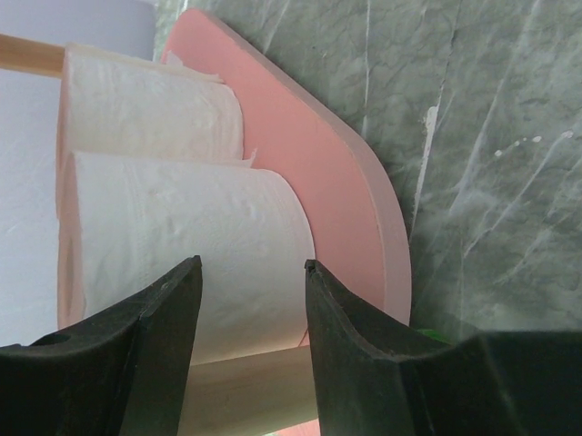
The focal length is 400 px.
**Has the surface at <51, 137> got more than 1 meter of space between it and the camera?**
No

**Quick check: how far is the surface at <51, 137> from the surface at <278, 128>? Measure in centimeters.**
49.7 centimeters

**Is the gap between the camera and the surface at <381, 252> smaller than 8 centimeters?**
No

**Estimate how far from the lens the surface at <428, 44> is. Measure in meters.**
0.174 meters

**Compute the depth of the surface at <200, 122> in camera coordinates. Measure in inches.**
9.2 inches

